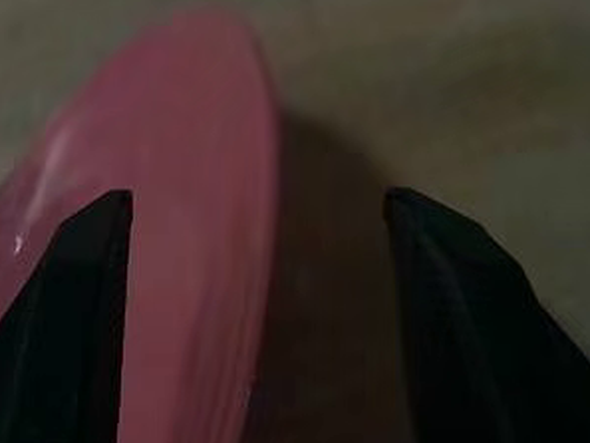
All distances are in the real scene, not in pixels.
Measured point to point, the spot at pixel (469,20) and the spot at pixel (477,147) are 4.0 cm apart.
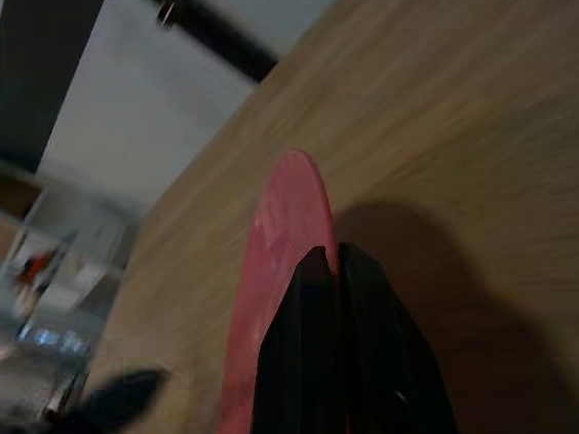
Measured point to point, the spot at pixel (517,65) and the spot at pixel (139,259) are 62.3 cm apart.
